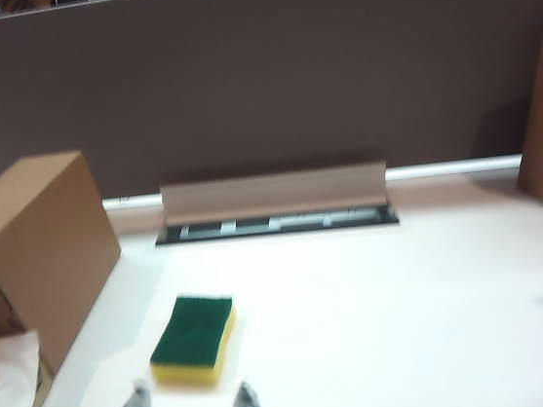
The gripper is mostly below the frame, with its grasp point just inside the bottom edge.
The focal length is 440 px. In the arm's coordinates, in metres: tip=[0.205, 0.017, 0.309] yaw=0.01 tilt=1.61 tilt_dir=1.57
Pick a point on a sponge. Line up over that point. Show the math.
Sponge: pixel (194, 339)
Going straight down, the gripper lands: below the picture
Gap right in the picture ≈ -0.081 m
Gap up in the picture ≈ 0.284 m
Picture right, in the arm's axes = (cos(yaw), sin(yaw)) = (cos(0.01), sin(0.01)) = (1.000, 0.010)
Picture up, in the arm's axes = (-sin(yaw), cos(yaw)) = (-0.010, 1.000)
Move = gap right · picture right + gap up · picture up = -0.081 · (1.000, 0.010) + 0.284 · (-0.010, 1.000) = (-0.084, 0.283) m
Goal = tip + move = (0.205, 0.017) + (-0.084, 0.283) = (0.121, 0.300) m
Distance to move = √((-0.084)² + 0.283²) = 0.295 m
Lined up before the move (within 0.02 m)? 0.295 ≥ 0.02, so no
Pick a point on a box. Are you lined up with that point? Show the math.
Box: pixel (21, 253)
Going straight down, the gripper lands: below the picture
Gap right in the picture ≈ -0.241 m
Gap up in the picture ≈ 0.310 m
Picture right, in the arm's axes = (cos(yaw), sin(yaw)) = (cos(0.01), sin(0.01)) = (1.000, 0.010)
Picture up, in the arm's axes = (-sin(yaw), cos(yaw)) = (-0.010, 1.000)
Move = gap right · picture right + gap up · picture up = -0.241 · (1.000, 0.010) + 0.310 · (-0.010, 1.000) = (-0.244, 0.308) m
Goal = tip + move = (0.205, 0.017) + (-0.244, 0.308) = (-0.039, 0.325) m
Distance to move = √((-0.244)² + 0.308²) = 0.393 m
Lined up (within 0.02 m)? 0.393 ≥ 0.02, so no
